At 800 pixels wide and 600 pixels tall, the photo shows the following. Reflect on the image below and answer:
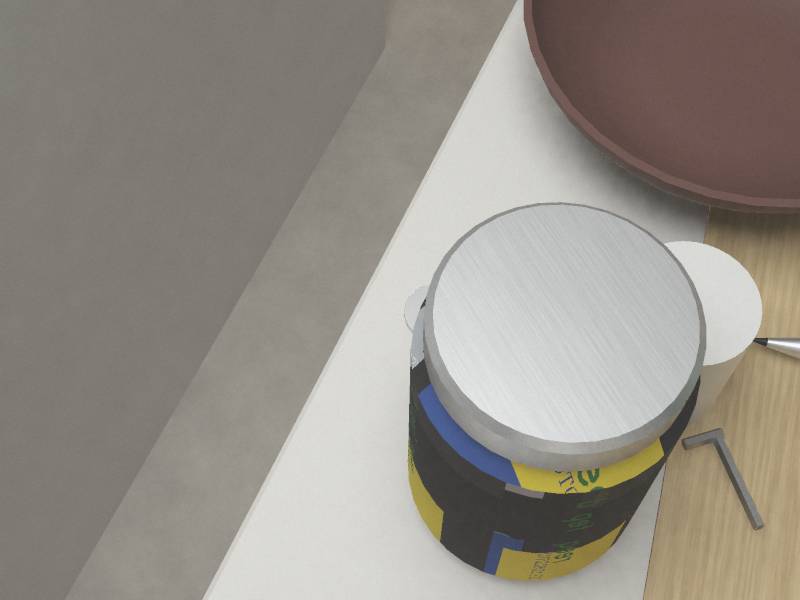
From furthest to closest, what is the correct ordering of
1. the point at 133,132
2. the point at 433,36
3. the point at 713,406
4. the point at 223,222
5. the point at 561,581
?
1. the point at 433,36
2. the point at 223,222
3. the point at 133,132
4. the point at 713,406
5. the point at 561,581

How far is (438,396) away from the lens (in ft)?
0.882

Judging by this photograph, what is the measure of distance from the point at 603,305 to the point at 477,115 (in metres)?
0.171

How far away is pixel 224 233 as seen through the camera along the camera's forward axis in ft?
4.168

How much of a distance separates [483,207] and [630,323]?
14.6 centimetres

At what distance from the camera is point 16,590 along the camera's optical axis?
1.105 meters

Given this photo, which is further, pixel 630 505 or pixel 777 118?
pixel 777 118

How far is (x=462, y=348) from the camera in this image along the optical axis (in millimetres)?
261

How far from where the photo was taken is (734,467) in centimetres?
35.3

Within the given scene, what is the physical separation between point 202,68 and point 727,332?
2.673 feet

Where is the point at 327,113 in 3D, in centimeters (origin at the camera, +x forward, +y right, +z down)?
(145.2, -9.1, -23.4)

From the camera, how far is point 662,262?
0.272m

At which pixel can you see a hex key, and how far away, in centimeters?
(730,469), 35.3 centimeters

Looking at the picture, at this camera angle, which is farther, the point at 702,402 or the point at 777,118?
the point at 777,118

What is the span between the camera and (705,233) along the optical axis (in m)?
0.397

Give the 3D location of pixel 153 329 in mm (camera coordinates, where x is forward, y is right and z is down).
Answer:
(1183, -251, 30)

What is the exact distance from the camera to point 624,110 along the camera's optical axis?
1.361 ft

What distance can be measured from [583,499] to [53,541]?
97.4cm
